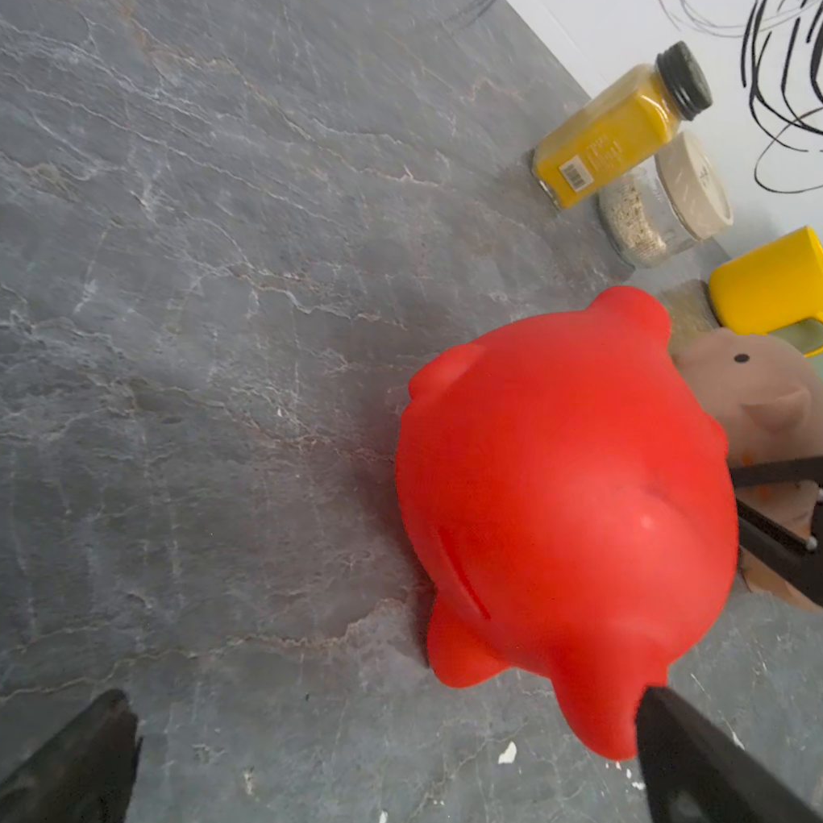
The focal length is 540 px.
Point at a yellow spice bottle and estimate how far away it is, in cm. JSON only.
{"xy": [622, 126], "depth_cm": 34.5}
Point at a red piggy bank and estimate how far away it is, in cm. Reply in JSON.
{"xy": [563, 482], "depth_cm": 14.4}
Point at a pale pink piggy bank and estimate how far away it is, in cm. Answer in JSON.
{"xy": [756, 385], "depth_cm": 32.9}
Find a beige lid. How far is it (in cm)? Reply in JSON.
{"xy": [687, 173], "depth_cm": 39.5}
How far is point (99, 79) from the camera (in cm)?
18.4
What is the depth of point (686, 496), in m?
0.151
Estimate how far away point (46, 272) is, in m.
0.154
